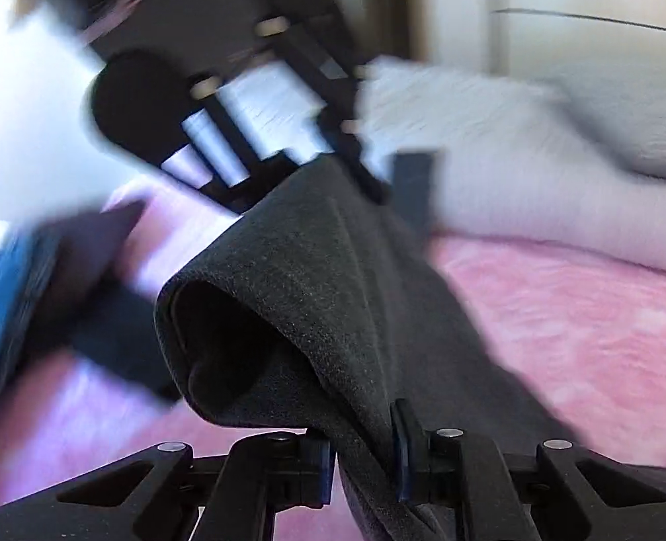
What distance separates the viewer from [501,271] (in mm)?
541

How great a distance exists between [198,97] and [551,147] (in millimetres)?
551

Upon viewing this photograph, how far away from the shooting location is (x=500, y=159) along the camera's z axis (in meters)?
0.598

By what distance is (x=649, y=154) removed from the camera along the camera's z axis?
20.61 inches

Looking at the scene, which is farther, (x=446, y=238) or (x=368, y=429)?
(x=446, y=238)

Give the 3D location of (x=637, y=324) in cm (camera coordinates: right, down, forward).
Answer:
(31.7, 5.3, 43.7)

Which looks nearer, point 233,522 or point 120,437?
point 233,522

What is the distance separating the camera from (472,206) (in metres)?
0.605

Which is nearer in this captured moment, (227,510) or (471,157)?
(227,510)

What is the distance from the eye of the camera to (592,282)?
1.656 feet

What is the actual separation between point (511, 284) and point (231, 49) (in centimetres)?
43.6

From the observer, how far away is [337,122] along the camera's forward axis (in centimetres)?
19.6

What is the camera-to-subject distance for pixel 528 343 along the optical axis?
43.7 centimetres

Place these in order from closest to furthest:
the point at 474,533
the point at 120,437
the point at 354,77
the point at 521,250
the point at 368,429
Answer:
the point at 474,533
the point at 368,429
the point at 354,77
the point at 120,437
the point at 521,250

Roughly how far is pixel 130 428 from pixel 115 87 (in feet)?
1.076

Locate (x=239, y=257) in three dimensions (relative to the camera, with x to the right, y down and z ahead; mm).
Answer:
(-20, -3, 101)

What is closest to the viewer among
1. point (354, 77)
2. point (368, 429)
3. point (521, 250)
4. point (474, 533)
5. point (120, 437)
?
point (474, 533)

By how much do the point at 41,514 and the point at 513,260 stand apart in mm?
567

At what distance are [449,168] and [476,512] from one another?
59.5 centimetres

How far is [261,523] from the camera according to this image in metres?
0.064

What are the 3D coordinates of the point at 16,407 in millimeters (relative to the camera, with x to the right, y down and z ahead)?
(-330, 136, 415)

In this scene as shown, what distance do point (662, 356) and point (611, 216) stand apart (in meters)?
0.211

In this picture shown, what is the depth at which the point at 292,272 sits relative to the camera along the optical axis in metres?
0.103
